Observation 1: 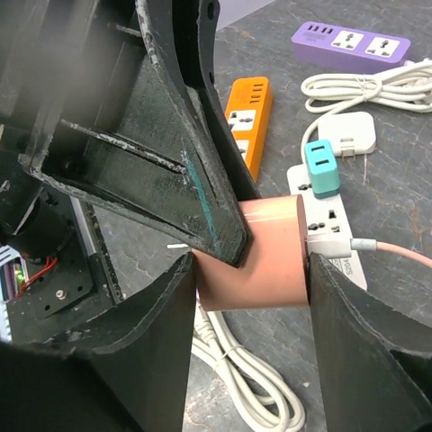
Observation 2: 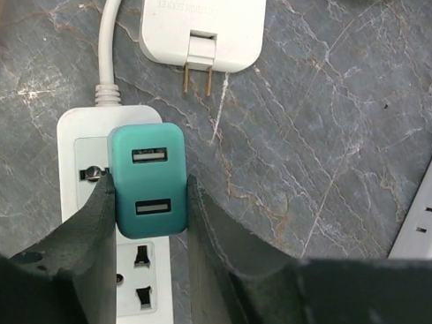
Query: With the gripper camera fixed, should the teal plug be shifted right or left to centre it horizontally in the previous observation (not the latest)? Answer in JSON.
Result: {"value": "left"}
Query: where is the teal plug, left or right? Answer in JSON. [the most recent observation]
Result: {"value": "left"}
